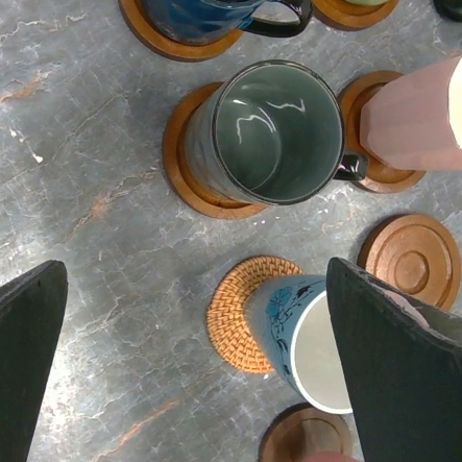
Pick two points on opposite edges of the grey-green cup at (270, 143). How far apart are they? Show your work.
Physical span ≈ 9.0 cm
Edges: (221, 84), (313, 195)
Span in pixels = √((313 − 221)² + (195 − 84)²) = 144 px
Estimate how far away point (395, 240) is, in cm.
40.7
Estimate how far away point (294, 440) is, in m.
0.389
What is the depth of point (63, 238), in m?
0.336
